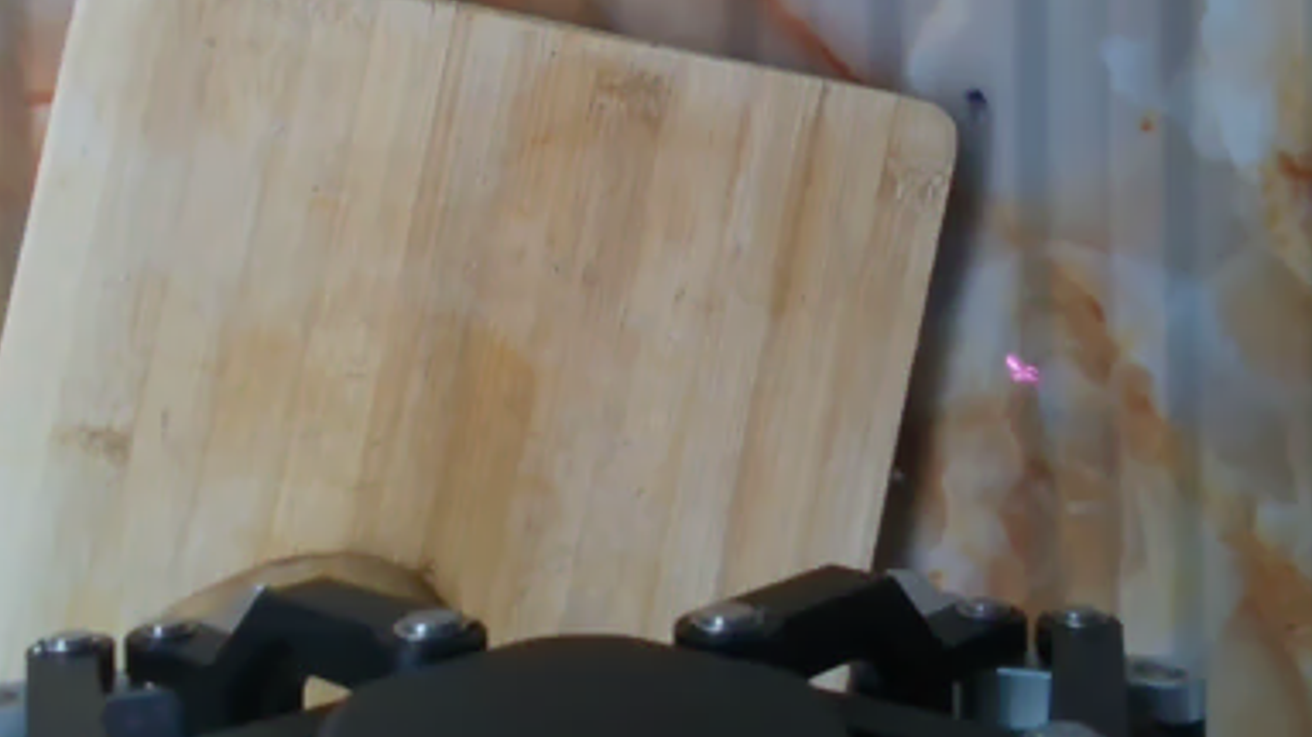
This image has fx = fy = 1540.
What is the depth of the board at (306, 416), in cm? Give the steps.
Physical size ≈ 23.4 cm
Opposite edges: (1, 353), (873, 535)
Apparent size = √((873 - 1)² + (535 - 353)²) = 891 px
Depth = focal length · physical size / apparent size = 1540 · 23.4 / 891 = 40.4 cm
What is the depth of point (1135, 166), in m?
0.430
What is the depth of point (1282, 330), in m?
0.430
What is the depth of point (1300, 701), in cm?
43.0
